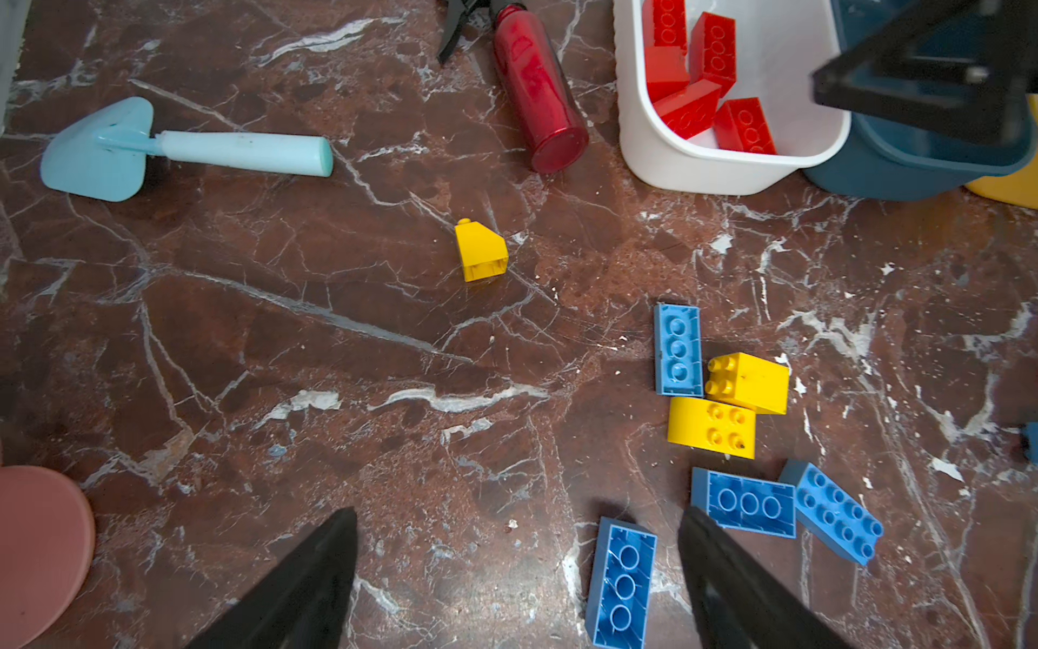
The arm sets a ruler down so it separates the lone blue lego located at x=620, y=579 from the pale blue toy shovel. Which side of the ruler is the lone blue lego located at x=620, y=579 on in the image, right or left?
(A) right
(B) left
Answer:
(A) right
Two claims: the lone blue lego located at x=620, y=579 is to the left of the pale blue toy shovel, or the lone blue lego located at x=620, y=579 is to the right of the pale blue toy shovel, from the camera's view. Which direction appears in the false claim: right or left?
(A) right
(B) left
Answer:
(B) left
